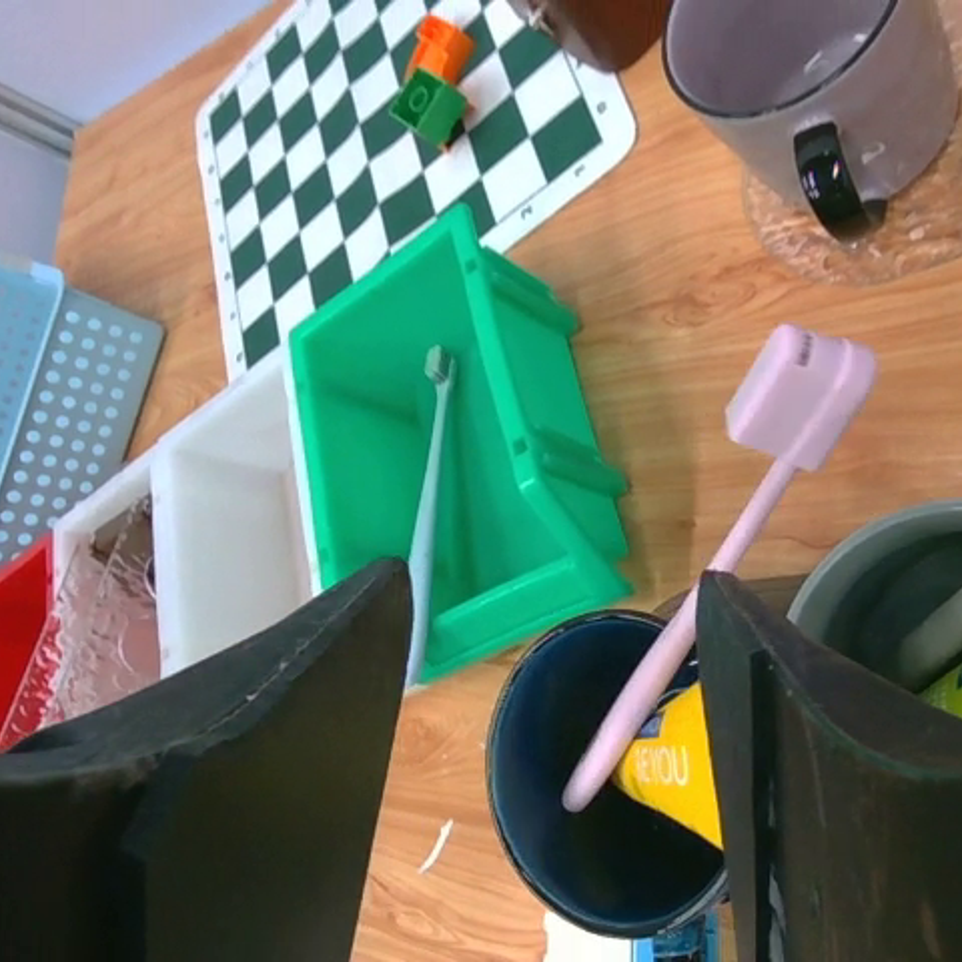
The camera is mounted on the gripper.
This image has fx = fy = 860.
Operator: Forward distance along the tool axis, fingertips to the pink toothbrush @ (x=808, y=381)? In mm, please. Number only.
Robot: 54
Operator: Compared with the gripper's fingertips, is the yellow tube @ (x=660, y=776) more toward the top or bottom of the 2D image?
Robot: bottom
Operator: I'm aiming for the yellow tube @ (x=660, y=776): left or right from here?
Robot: right
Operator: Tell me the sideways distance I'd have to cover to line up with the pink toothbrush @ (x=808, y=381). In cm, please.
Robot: 5.4 to the right
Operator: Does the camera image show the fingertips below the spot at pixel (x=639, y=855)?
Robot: no
